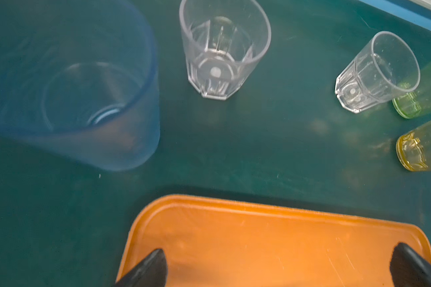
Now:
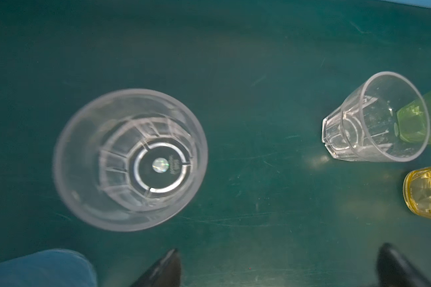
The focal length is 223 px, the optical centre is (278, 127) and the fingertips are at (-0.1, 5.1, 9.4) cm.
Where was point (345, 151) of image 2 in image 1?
[354, 99]
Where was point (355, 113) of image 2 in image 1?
[368, 58]
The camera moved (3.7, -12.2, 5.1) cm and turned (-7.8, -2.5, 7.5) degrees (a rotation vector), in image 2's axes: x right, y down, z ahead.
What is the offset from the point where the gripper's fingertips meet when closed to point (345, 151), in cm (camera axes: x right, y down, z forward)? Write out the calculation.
Same point in image 1: (354, 99)
Lens distortion: small
Corrected for the turn = (354, 99) rotated by (7.8, 2.5, -7.5) degrees = (361, 56)
Disparity in y = 56 - 151 = -95 px
Pixels from centre = 56 - 127 = -71 px
Depth = (focal length · move down - pixels from centre · move ahead) / disparity = (223 · (-12.2) - (-71) · 5.1) / (-95) = (-2720.6 - (-362.1)) / (-95) = -2358.5 / (-95) = 24.8 cm
Right of the camera ≈ 7.5 cm
Down from the camera ≈ 2.4 cm
From the fingertips = (right, down, depth) - fingertips = (7.5, 2.4, 24.8) - (-0.1, 5.1, 9.4) = (7.6, -2.7, 15.4) cm
Is that point where the fingertips would close? no
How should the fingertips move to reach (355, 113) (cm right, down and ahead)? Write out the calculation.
Same point in image 1: (368, 58)
Lens distortion: small
Corrected for the turn = (368, 58) rotated by (7.8, 2.5, -7.5) degrees = (372, 8)
Disparity in y = 8 - 113 = -105 px
Pixels from centre = 8 - 127 = -119 px
Depth = (focal length · move down - pixels from centre · move ahead) / disparity = (223 · (-12.2) - (-119) · 5.1) / (-105) = (-2720.6 - (-606.9)) / (-105) = -2113.7 / (-105) = 20.1 cm
Right of the camera = (x - centre x) · depth / focal length = (355 - 278) · 20.1 / 223 = 6.9 cm
Down from the camera = (y - centre y) · depth / focal length = (113 - 127) · 20.1 / 223 = -1.3 cm
From the fingertips = (right, down, depth) - fingertips = (6.9, -1.3, 20.1) - (-0.1, 5.1, 9.4) = (7.0, -6.4, 10.7) cm
Is that point where the fingertips would close? no
